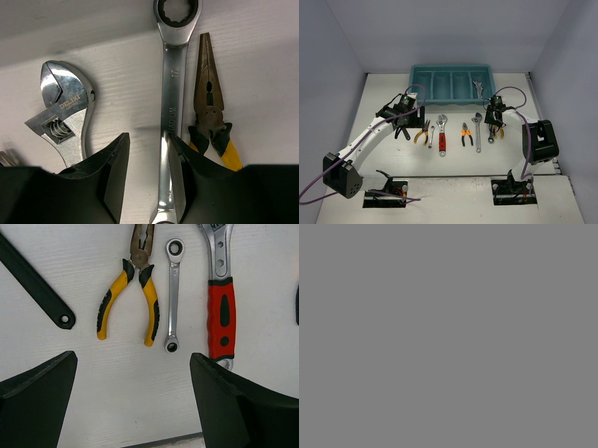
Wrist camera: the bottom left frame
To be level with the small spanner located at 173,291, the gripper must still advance 5.1 inches.
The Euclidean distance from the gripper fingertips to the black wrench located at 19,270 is 6.8 inches.
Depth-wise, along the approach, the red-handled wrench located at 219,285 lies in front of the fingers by 5.1 inches.
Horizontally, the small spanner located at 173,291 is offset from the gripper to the right.
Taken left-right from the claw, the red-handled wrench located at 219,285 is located 3.8 inches to the right.
